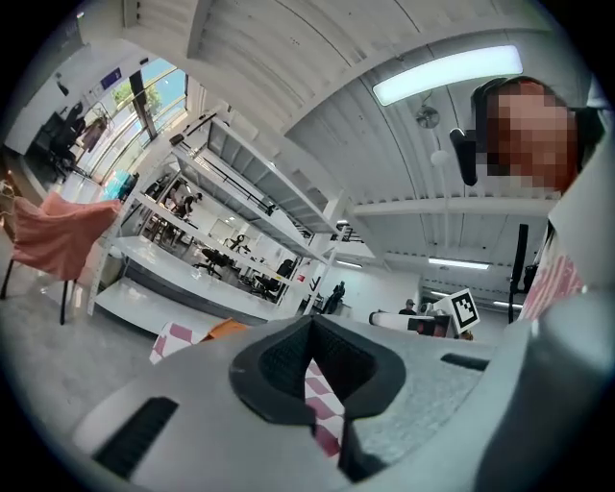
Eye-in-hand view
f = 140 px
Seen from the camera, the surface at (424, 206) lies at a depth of 1.83 meters.
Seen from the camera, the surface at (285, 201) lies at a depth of 1.79 meters.
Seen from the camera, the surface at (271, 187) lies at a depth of 1.65 meters.
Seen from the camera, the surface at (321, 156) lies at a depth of 2.17 meters.
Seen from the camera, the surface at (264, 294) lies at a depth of 3.43 meters.
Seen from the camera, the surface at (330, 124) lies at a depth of 1.60 meters.
